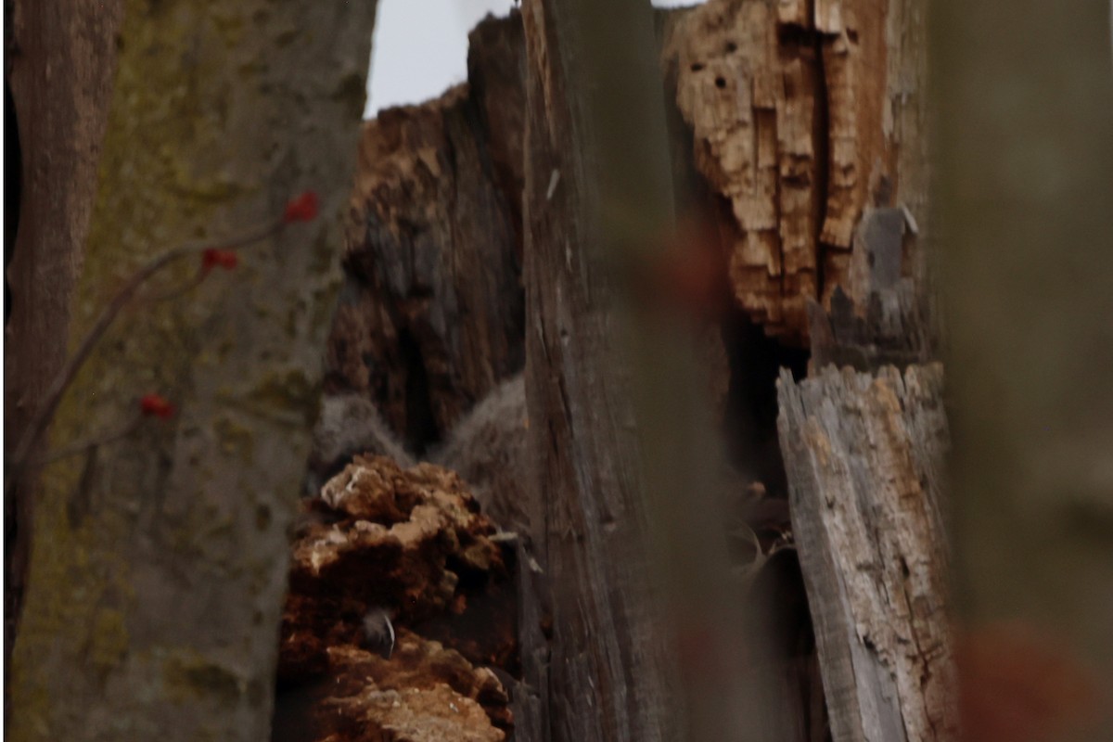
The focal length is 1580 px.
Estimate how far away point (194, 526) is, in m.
1.085
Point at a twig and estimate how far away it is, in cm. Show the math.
Position in the image: (105, 324)
Edge pixels: (5, 492), (285, 217)
Size in the image = √((285 − 5)² + (492 − 217)²) = 392 px
Physical size ≈ 27.0 cm
Distance = focal length × physical size ÷ size in the image = 1580 × 27.0 ÷ 392 = 108.8 cm
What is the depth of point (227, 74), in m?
1.096
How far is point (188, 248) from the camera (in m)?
1.081
